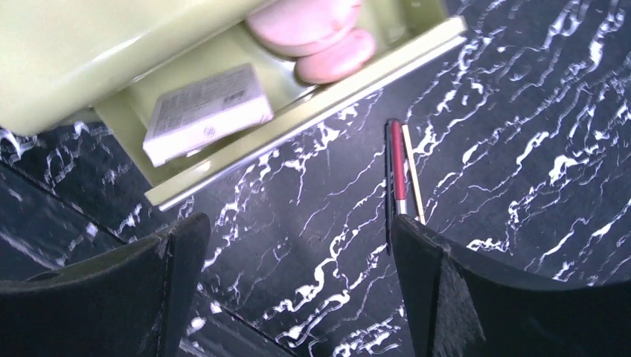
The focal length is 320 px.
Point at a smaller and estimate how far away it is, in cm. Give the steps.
Pixel: (335, 59)
Edges: (301, 79), (373, 39)
Size in the image = √((373 - 301)² + (79 - 39)²) = 82 px
True size ≈ 5.8 cm
Depth = focal length · true size / size in the image = 320 · 5.8 / 82 = 22.6 cm
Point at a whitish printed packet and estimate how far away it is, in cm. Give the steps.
Pixel: (204, 111)
Edges: (146, 136), (262, 89)
Size in the image = √((262 - 146)² + (136 - 89)²) = 125 px
True size ≈ 7.7 cm
Depth = focal length · true size / size in the image = 320 · 7.7 / 125 = 19.7 cm
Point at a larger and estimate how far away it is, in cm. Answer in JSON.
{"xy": [301, 22], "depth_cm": 22.2}
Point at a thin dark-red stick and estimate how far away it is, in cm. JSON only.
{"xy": [399, 167], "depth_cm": 37.0}
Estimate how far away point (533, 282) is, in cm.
7.0
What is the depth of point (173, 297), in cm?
10.9
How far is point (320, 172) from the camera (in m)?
0.370
